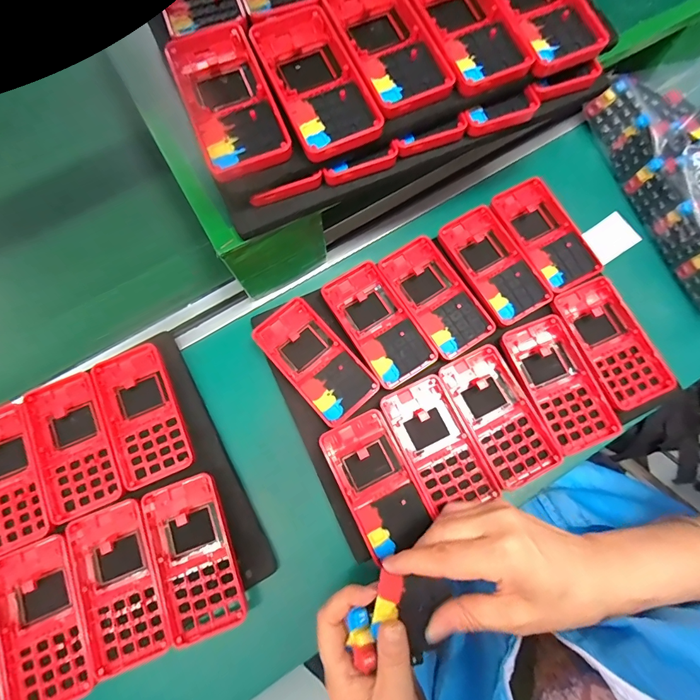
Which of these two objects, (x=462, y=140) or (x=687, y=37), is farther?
(x=687, y=37)

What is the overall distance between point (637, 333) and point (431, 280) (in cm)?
20.1

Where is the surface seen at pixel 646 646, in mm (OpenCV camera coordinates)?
(171, 171, 227)

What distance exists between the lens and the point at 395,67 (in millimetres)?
304

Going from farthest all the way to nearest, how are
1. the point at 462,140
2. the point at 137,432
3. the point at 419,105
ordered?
the point at 137,432 > the point at 462,140 > the point at 419,105

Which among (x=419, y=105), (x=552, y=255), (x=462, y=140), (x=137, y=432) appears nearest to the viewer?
(x=419, y=105)

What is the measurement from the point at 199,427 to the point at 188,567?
115 millimetres

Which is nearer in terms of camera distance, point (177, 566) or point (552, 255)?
point (177, 566)

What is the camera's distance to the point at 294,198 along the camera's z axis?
310 mm

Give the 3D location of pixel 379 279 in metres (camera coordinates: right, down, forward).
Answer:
(0.030, -0.070, 0.393)

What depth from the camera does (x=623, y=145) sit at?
0.43m

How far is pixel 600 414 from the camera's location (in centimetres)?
36.4

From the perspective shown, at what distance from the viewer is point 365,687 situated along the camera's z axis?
0.26 m

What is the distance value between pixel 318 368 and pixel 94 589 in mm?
259

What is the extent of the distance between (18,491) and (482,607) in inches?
15.38

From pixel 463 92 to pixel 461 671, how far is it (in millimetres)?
431

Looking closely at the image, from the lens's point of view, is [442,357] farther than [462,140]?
Yes

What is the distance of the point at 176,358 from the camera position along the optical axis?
38.5 centimetres

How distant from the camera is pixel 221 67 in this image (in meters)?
0.31

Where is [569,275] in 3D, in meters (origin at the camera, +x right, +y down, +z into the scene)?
(0.221, -0.075, 0.398)

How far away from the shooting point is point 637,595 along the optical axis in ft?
0.85

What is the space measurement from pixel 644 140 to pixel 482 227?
19.1cm

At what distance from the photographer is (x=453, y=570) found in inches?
10.13
